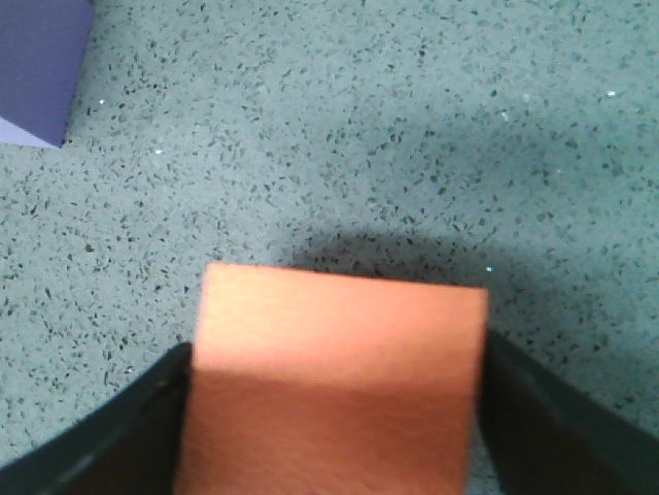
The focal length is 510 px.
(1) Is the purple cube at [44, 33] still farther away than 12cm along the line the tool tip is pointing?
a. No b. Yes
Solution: a
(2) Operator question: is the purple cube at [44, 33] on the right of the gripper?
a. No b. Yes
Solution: a
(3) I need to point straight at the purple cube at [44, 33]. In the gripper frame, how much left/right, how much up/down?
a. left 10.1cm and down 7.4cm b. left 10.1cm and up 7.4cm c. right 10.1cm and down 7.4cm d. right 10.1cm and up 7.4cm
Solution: b
